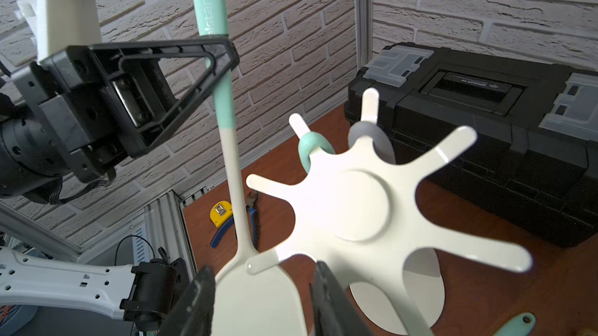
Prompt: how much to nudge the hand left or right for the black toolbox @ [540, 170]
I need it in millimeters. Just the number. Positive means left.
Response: -369

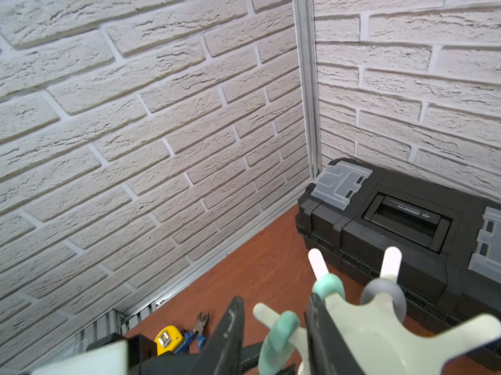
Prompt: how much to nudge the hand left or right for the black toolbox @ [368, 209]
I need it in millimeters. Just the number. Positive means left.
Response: -173

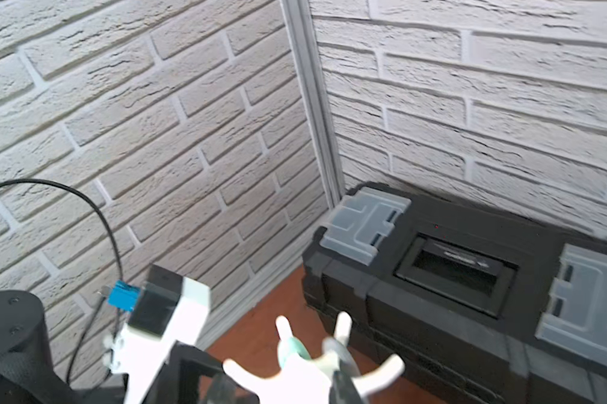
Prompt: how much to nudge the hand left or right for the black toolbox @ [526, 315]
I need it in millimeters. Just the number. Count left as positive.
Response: -258

